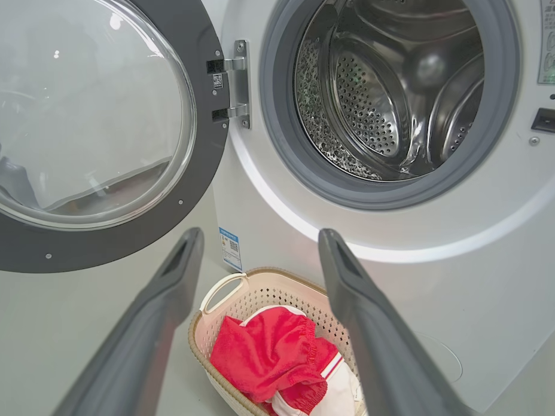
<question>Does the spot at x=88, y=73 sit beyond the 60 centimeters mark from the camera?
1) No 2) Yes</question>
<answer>1</answer>
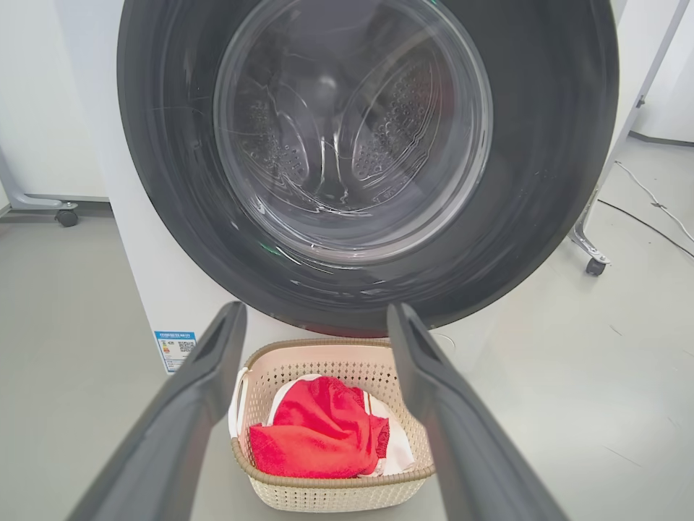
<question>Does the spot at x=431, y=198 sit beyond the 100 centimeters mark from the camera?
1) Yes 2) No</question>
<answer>2</answer>
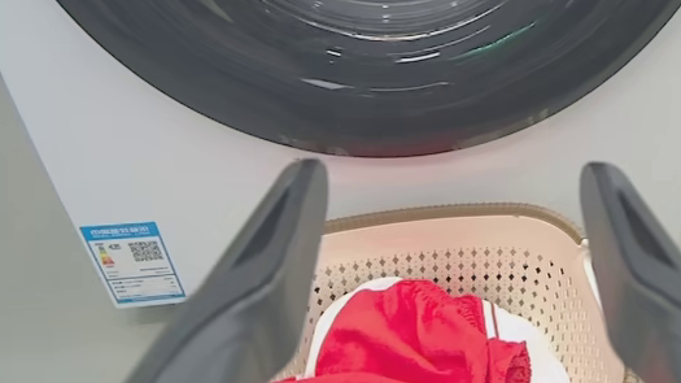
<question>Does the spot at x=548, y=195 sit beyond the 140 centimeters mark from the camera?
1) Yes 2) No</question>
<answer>2</answer>
